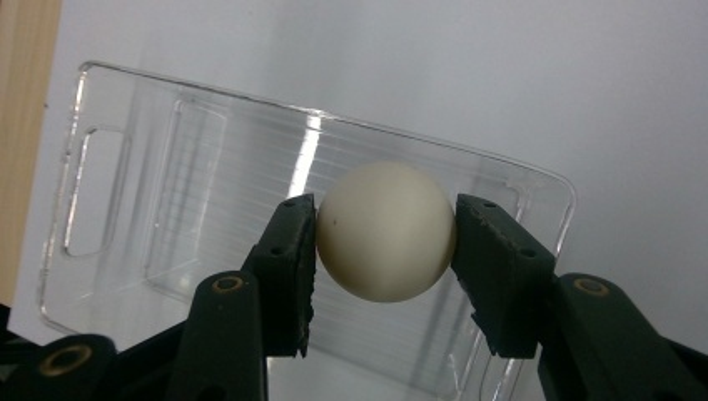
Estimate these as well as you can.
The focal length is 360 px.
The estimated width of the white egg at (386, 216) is 37 millimetres.
